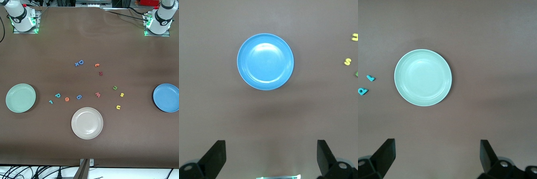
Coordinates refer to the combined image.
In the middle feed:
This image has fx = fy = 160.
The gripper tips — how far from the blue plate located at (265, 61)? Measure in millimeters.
423 millimeters from the fingertips.
